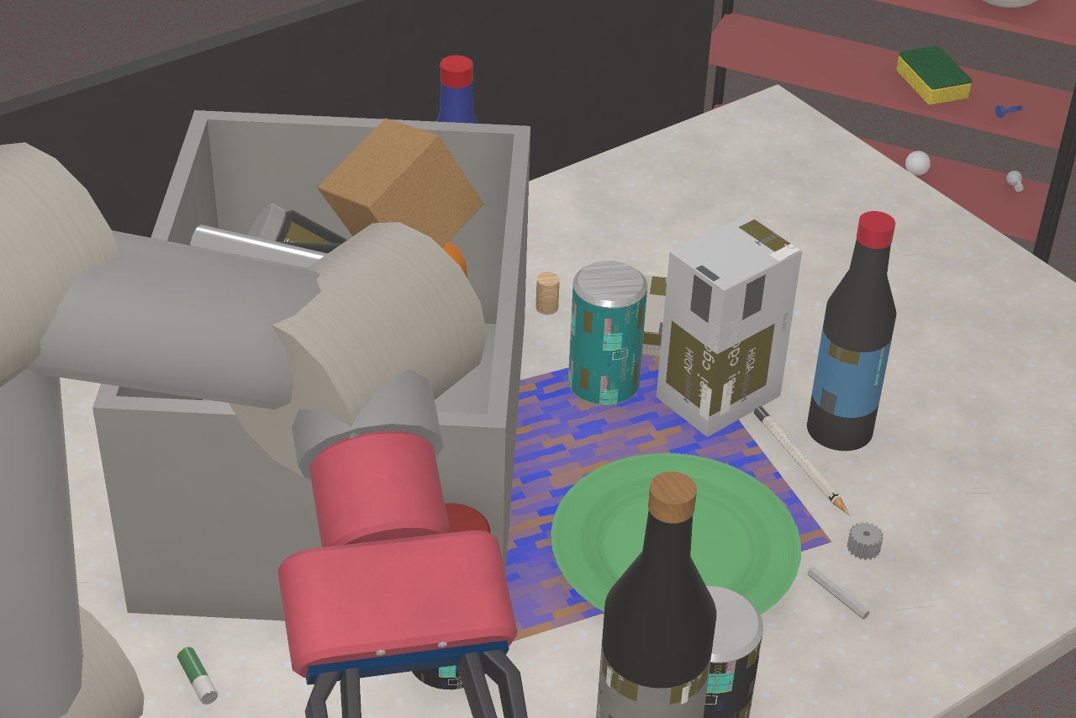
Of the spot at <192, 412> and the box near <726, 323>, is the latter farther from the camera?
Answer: yes
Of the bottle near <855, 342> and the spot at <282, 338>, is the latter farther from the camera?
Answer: no
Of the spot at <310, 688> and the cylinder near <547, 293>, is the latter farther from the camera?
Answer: yes
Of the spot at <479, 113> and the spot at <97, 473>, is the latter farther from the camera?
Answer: no
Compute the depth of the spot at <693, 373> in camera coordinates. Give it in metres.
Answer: 1.63
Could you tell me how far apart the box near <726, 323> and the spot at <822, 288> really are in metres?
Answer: 0.28
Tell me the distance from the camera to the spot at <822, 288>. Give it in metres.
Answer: 1.83
